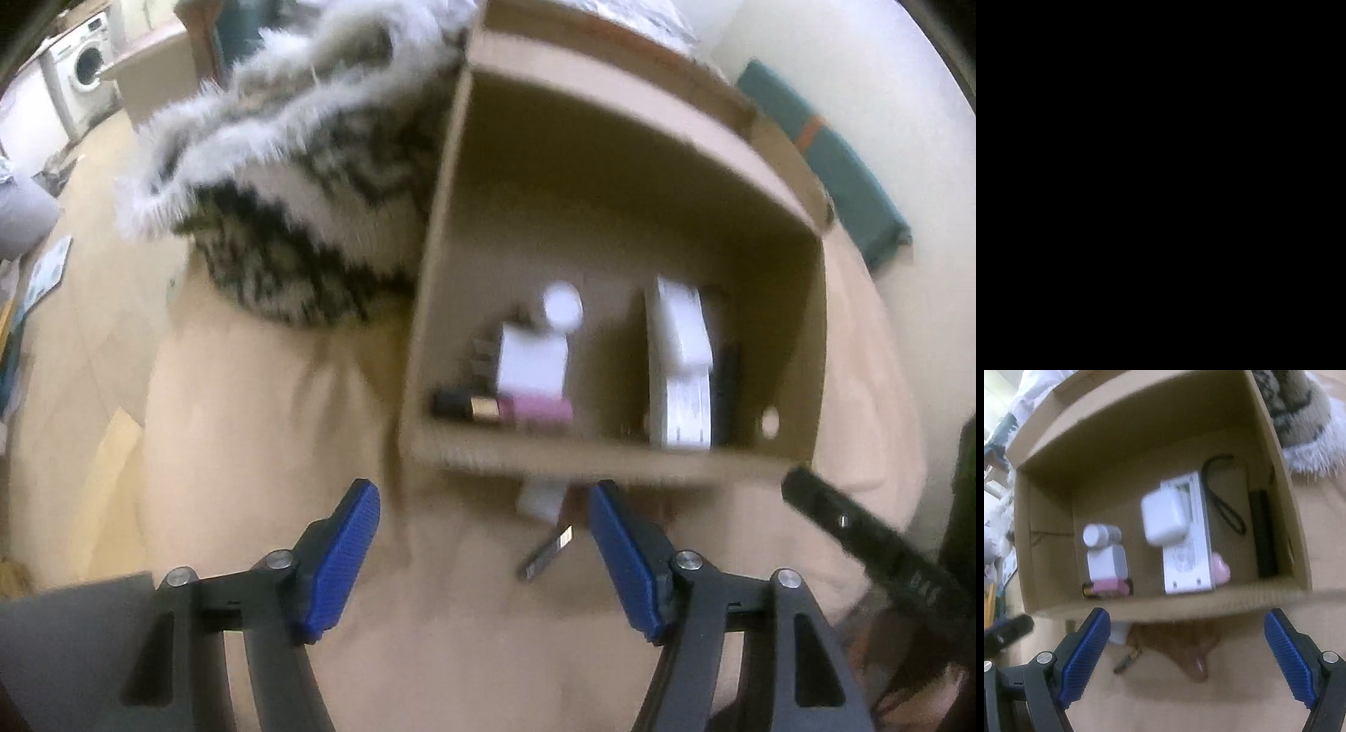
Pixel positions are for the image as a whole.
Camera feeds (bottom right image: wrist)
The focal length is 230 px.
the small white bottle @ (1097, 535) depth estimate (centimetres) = 24.1
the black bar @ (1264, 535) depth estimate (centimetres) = 19.7
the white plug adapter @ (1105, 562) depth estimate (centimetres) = 25.8
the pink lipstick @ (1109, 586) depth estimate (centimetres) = 24.8
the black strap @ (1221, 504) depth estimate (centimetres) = 22.4
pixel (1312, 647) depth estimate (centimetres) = 6.9
